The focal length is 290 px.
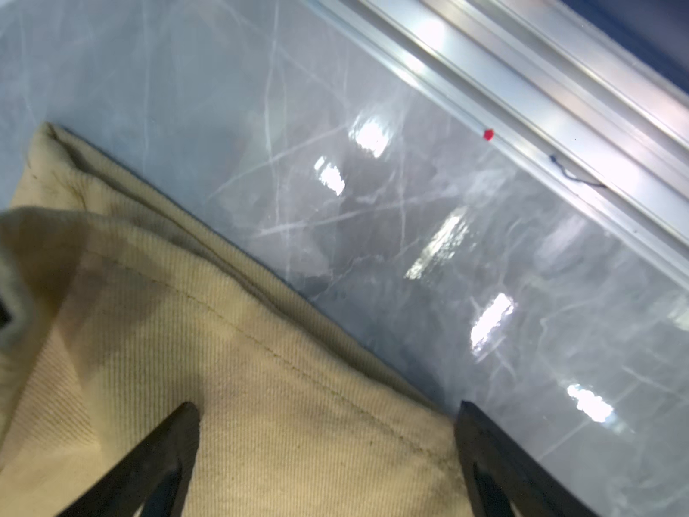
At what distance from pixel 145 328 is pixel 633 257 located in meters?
0.155

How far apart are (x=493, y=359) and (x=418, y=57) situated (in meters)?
0.094

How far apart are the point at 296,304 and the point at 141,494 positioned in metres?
0.059

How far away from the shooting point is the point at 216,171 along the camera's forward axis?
9.8cm

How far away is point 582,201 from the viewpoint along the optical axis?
9.2 cm

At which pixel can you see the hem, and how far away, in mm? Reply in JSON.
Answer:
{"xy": [280, 322], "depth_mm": 97}

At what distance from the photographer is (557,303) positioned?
97mm

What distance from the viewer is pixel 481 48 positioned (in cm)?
8.8

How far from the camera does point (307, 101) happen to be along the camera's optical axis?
91 mm

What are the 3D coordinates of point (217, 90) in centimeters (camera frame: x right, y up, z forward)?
(-4.2, 5.2, 9.2)

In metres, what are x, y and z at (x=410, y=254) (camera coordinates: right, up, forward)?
(0.021, 0.001, 0.098)

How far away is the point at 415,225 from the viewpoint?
96mm

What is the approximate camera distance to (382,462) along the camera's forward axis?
10.3 centimetres

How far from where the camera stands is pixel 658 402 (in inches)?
3.97

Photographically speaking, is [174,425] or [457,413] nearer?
[174,425]

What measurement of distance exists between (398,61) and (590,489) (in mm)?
150

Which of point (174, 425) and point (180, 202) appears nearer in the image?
point (174, 425)
